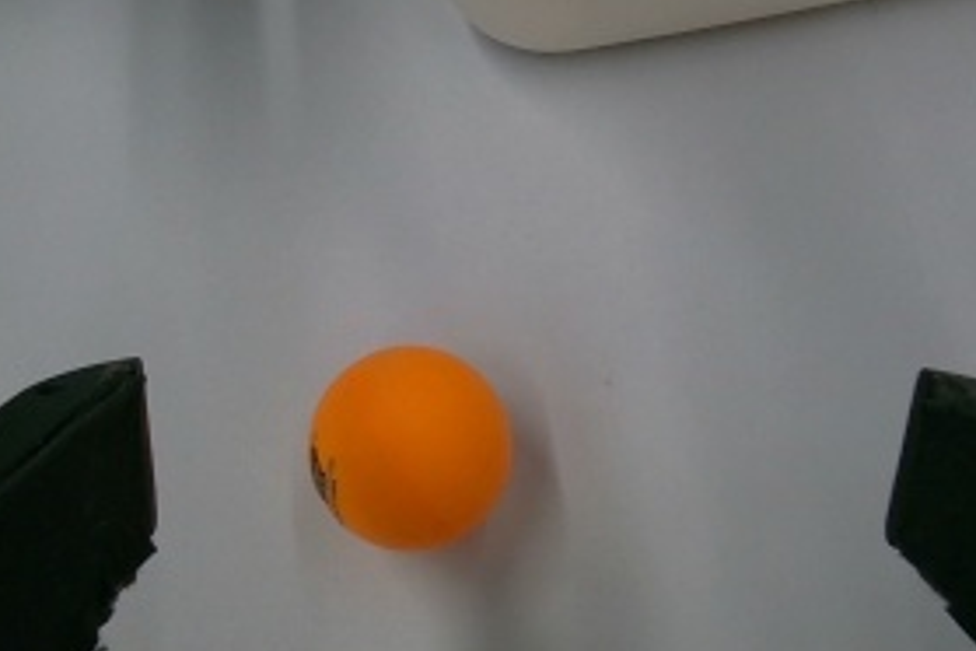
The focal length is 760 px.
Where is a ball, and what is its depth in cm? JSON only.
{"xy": [411, 442], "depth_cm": 13.8}
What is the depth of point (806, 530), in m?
0.157
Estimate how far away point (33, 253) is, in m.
0.203
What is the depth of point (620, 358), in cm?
17.5
